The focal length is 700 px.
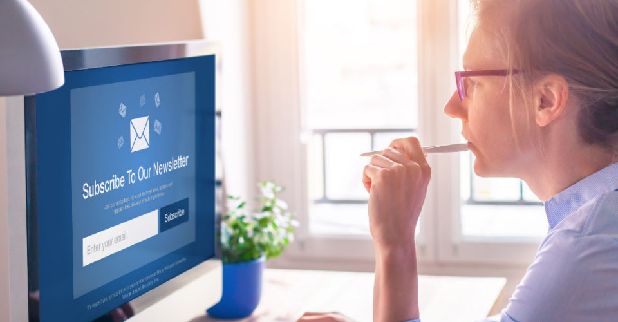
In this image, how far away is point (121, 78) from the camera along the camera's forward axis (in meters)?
1.18

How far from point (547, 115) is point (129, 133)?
691mm

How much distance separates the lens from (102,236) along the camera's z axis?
1.17 m

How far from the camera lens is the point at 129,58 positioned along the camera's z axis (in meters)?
1.20

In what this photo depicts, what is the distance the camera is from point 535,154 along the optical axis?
3.50 feet

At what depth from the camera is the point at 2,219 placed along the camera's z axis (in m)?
1.29

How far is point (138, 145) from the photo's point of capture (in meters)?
1.25

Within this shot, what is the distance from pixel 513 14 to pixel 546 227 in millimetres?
1981

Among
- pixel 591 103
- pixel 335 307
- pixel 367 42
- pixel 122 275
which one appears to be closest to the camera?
pixel 591 103

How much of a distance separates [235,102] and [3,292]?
4.98ft

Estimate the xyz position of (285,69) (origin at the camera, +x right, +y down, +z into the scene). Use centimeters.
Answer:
(-10, -38, 290)

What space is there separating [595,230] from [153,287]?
820 mm

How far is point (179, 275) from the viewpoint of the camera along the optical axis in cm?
144

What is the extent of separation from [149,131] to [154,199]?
130mm

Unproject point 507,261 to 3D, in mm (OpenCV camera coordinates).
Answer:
(800, 406, 2816)

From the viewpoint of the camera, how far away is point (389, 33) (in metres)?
2.84

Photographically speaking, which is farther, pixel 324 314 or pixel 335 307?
pixel 335 307

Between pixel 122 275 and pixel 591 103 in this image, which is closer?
pixel 591 103

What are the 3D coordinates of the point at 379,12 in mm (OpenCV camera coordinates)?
(286, -602, 2834)

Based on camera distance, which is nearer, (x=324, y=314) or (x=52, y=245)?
(x=52, y=245)

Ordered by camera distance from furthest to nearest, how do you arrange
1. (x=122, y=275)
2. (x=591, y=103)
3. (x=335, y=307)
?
(x=335, y=307), (x=122, y=275), (x=591, y=103)

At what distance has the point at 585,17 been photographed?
952 mm
